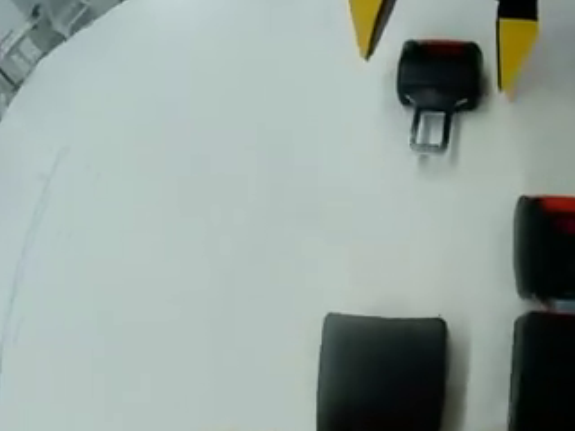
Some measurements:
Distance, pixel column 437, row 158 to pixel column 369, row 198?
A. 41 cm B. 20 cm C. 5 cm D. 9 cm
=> C.
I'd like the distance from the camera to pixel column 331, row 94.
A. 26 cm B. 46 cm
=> A.
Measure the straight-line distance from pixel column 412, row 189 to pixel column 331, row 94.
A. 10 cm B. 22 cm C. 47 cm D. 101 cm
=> A.
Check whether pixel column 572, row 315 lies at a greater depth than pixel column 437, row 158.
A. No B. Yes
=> A.
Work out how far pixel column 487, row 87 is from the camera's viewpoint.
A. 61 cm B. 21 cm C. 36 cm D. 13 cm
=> B.
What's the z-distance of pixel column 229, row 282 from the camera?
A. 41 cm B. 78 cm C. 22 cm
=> C.
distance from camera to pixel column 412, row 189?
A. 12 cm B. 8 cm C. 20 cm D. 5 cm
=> C.
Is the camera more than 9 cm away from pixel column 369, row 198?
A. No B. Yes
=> B.
